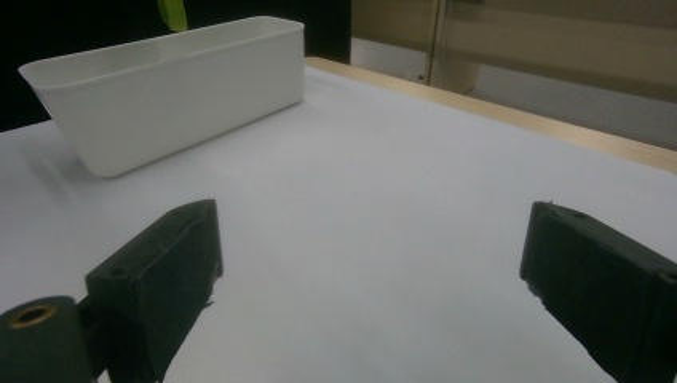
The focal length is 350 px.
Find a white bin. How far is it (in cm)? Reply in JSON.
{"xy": [142, 98], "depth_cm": 31.6}
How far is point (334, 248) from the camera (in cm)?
25.6
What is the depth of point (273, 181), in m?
0.327
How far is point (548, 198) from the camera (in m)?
0.295
